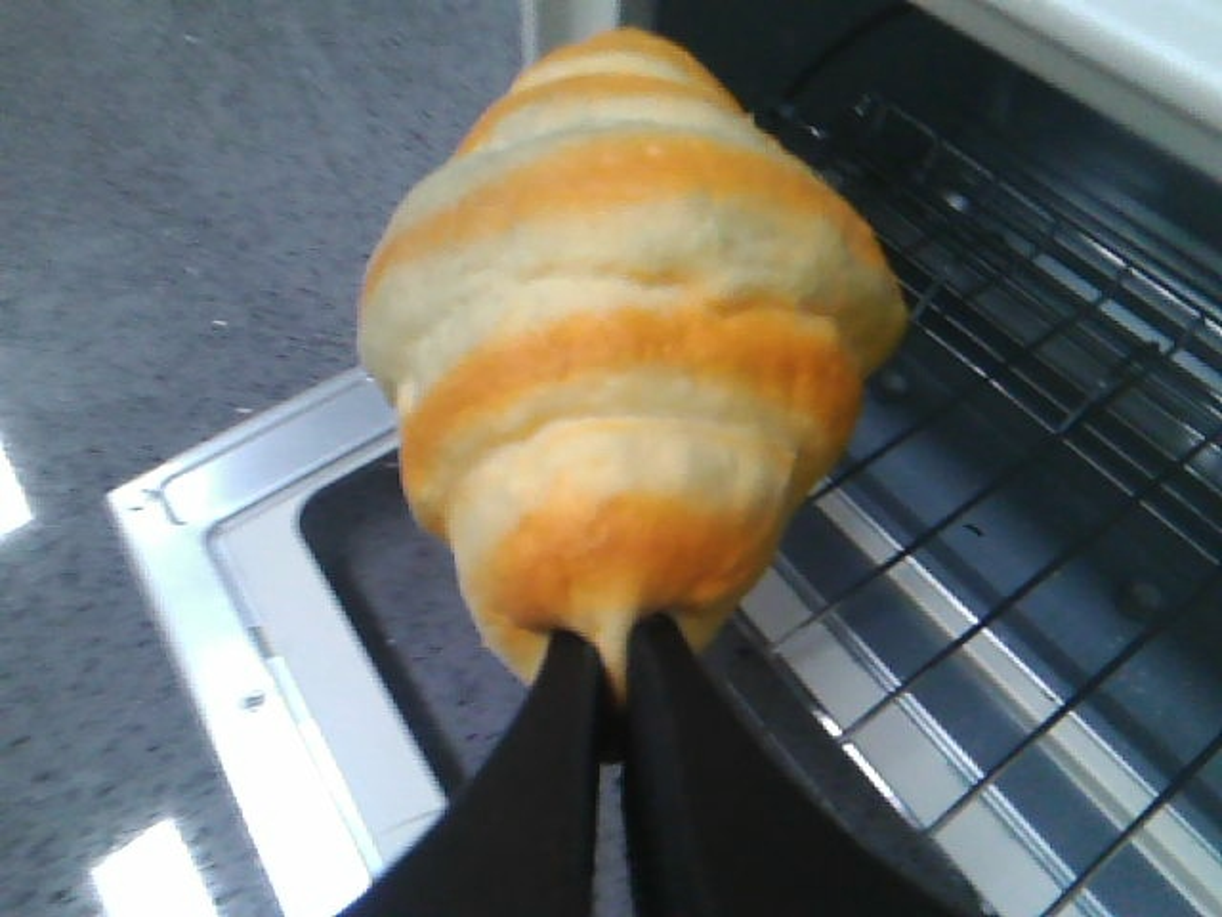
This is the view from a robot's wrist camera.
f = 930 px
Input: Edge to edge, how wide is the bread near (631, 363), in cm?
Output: It measures about 6.7 centimeters.
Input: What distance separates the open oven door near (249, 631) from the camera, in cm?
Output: Roughly 25.4 centimeters from the viewpoint.
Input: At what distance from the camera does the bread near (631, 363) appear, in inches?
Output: Around 4.4 inches.
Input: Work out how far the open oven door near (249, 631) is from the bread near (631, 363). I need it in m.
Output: approx 0.186 meters
